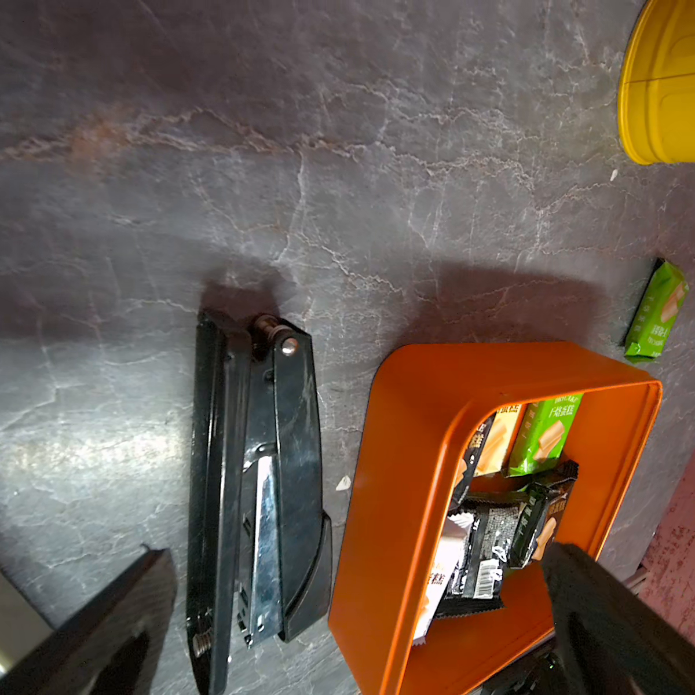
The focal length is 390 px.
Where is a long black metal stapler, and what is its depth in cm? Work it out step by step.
Pixel: (259, 539)
Edges: (257, 643), (268, 315)
Apparent size = √((268 − 257)² + (643 − 315)²) = 328 px
Physical size ≈ 13.8 cm
Depth = focal length × physical size ÷ apparent size = 390 × 13.8 ÷ 328 = 16.4 cm
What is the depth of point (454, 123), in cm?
17.1
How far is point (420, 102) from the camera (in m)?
0.159
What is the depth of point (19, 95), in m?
0.100
